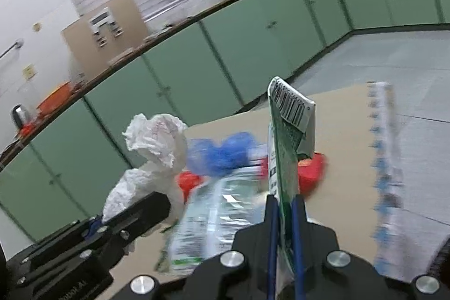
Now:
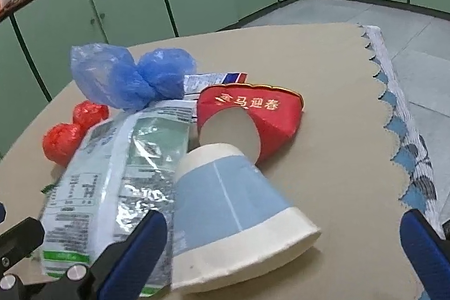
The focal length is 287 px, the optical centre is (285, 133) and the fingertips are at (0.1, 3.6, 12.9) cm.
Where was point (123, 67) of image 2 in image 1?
[210, 152]
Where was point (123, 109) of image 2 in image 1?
[214, 176]
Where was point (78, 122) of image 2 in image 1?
[183, 186]
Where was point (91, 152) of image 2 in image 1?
[198, 203]
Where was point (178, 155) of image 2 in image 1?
[252, 199]
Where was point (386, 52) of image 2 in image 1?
[387, 104]
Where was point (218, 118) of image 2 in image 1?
[273, 175]
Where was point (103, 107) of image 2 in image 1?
[199, 176]
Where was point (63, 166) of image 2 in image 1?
[181, 212]
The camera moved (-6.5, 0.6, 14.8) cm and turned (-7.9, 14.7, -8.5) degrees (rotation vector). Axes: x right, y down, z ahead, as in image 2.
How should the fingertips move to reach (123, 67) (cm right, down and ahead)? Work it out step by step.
Same point in image 1: (210, 152)
Lens distortion: too large to triangulate
Depth ~ 20.2 cm
Right of the camera ~ -13.1 cm
Down from the camera ~ -5.4 cm
From the fingertips = (right, down, depth) - fingertips = (-13.1, -5.4, 20.2) - (0.1, 3.6, 12.9) = (-13.2, -9.0, 7.3) cm
Between the fingers? no
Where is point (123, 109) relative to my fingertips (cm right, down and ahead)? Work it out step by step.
Same point in image 1: (214, 176)
Lens distortion: too large to triangulate
Depth ~ 21.1 cm
Right of the camera ~ -13.5 cm
Down from the camera ~ -2.1 cm
From the fingertips = (right, down, depth) - fingertips = (-13.5, -2.1, 21.1) - (0.1, 3.6, 12.9) = (-13.6, -5.7, 8.2) cm
Between the fingers? no
